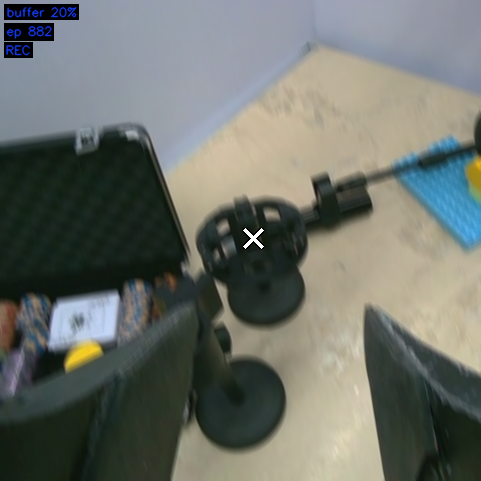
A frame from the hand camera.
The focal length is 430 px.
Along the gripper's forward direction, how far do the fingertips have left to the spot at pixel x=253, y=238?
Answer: 8.4 in
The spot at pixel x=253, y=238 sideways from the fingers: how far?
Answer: 1.6 in to the left
